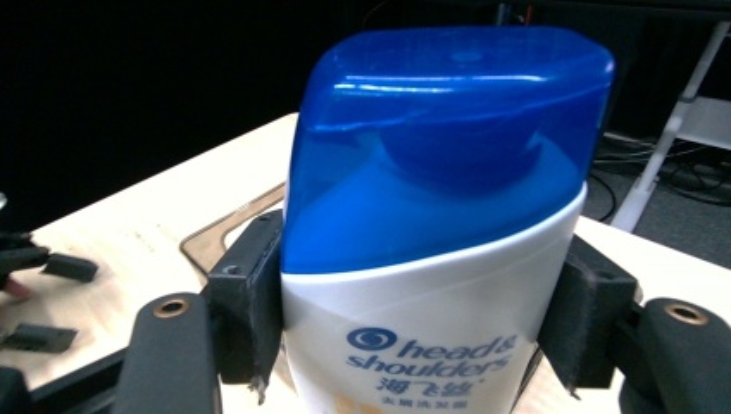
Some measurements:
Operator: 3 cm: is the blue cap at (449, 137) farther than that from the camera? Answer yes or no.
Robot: Yes
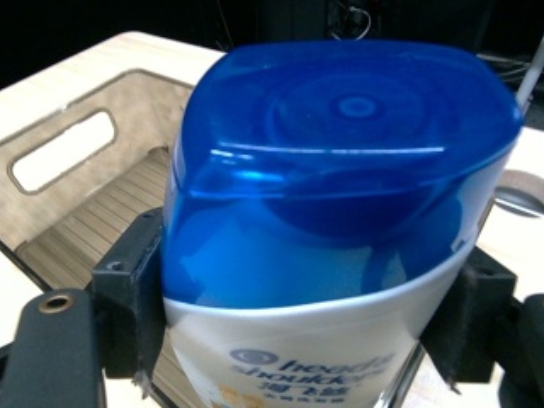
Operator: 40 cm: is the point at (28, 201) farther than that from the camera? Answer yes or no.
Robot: No
